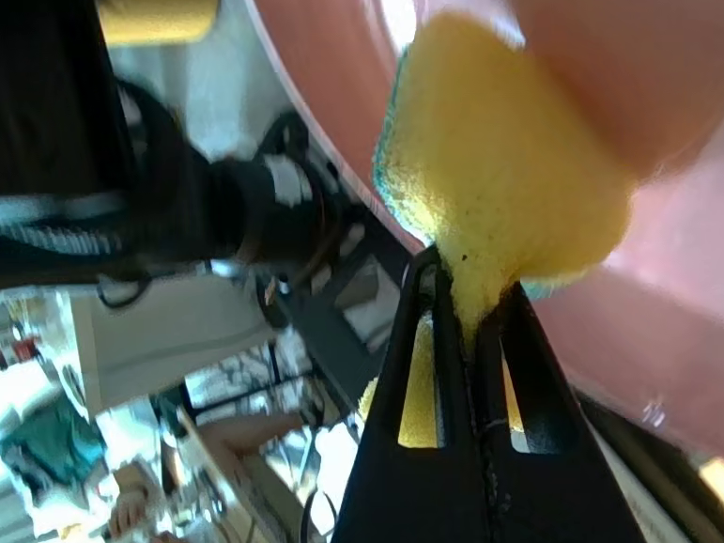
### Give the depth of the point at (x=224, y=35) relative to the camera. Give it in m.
1.940 m.

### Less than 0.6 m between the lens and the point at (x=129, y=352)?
No.

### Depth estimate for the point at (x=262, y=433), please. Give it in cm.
225.9 cm.

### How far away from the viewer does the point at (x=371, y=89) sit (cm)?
19.8 cm.

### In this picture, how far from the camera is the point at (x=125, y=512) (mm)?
1919 mm.

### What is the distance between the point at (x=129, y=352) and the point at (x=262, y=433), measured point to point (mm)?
894 mm.

